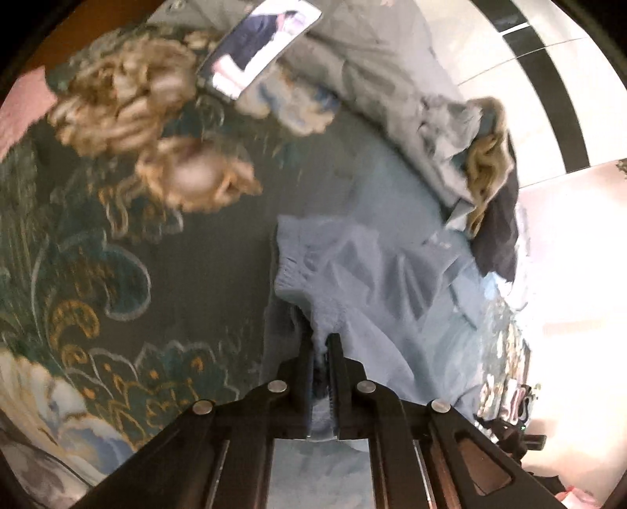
Can you tell me whether the light blue shorts at (391,297) or the teal floral blanket at (118,274) is closer to the camera? Answer in a sentence. Checking the light blue shorts at (391,297) against the teal floral blanket at (118,274), the one with less depth is the teal floral blanket.
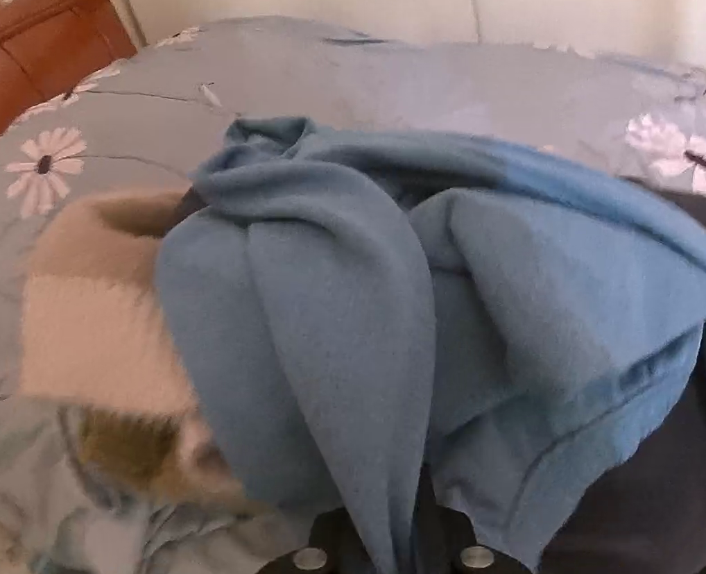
Can you tell me whether the spot at pixel (298,35) or the dark garment at (664,501) is closer to the camera? Answer in a sentence. Checking the spot at pixel (298,35) against the dark garment at (664,501), the one with less depth is the dark garment at (664,501).
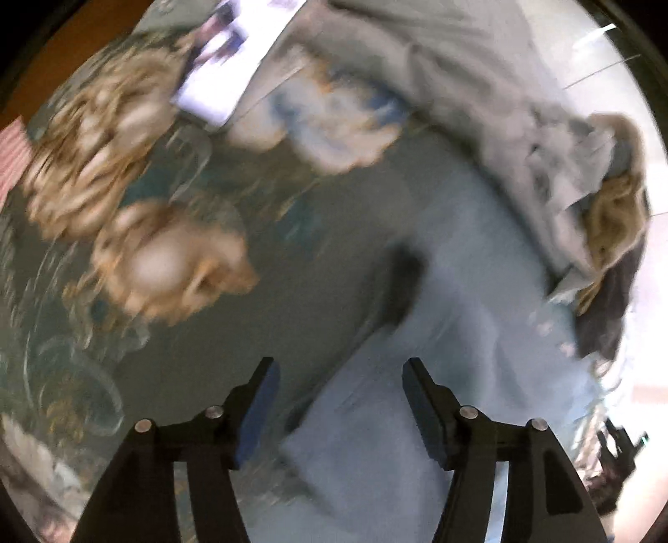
Can you tell me whether the pale blue garment at (451,267) or the spot at pixel (173,296) is closer to the camera? Answer in a sentence. Checking the pale blue garment at (451,267) against the spot at pixel (173,296), the one with less depth is the spot at pixel (173,296).
